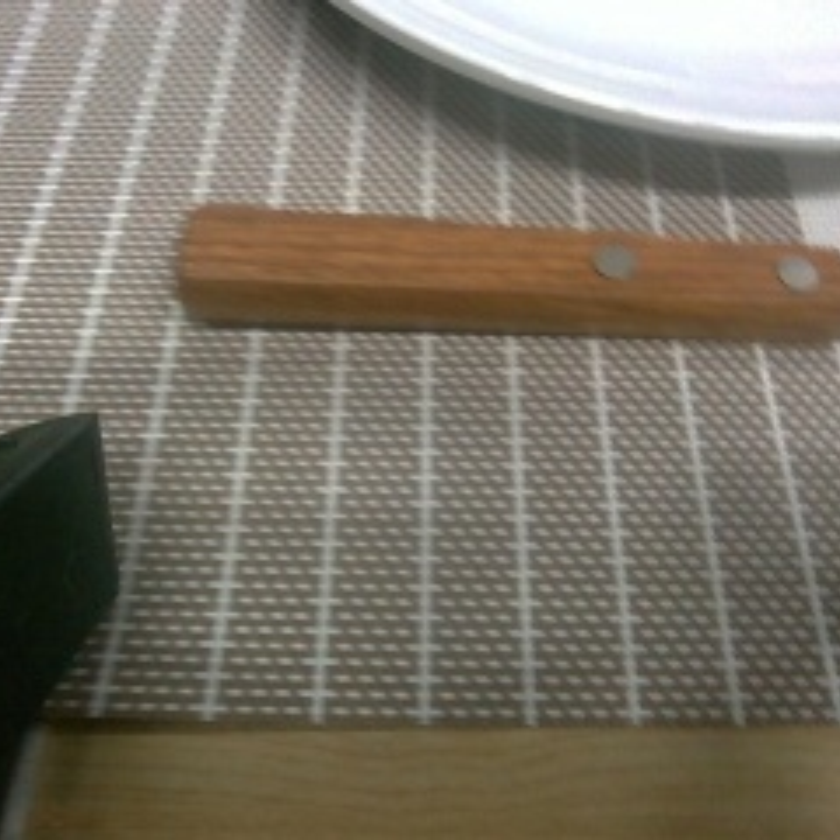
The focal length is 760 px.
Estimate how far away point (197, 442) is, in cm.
10.7
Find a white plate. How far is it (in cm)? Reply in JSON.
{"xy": [824, 75], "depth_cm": 14.0}
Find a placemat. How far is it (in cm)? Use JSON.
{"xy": [460, 530], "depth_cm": 10.2}
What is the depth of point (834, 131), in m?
0.11
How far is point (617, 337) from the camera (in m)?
0.12
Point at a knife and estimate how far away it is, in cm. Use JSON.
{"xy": [274, 267], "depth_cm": 10.5}
